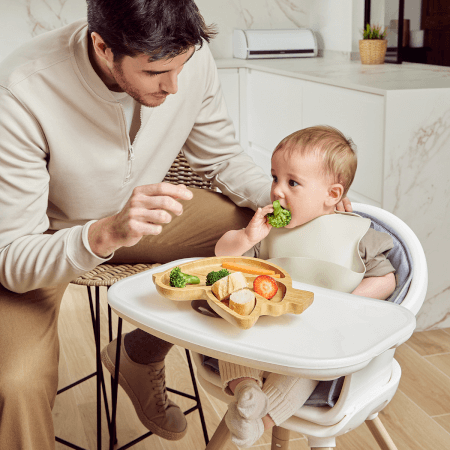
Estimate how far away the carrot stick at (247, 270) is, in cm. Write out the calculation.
Edge pixels: (221, 264), (279, 274)
True size ≈ 10.5 cm
Apparent size = sqrt((279 - 221)^2 + (274 - 264)^2) = 59 px
Focal length ≈ 600 px
Depth = focal length * true size / apparent size = 600 * 10.5 / 59 = 106.8 cm
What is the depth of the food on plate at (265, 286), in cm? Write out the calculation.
Edge pixels: (254, 279), (276, 293)
True size ≈ 4.1 cm
Apparent size = sqrt((276 - 254)^2 + (293 - 279)^2) = 26 px
Depth = focal length * true size / apparent size = 600 * 4.1 / 26 = 94.6 cm
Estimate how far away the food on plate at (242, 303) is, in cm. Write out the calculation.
Edge pixels: (243, 288), (243, 315)
True size ≈ 4.1 cm
Apparent size = 315 - 288 = 27 px
Depth = focal length * true size / apparent size = 600 * 4.1 / 27 = 91.1 cm
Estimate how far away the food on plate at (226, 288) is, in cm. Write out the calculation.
Edge pixels: (213, 294), (244, 276)
True size ≈ 5.7 cm
Apparent size = sqrt((244 - 213)^2 + (294 - 276)^2) = 36 px
Depth = focal length * true size / apparent size = 600 * 5.7 / 36 = 95.0 cm
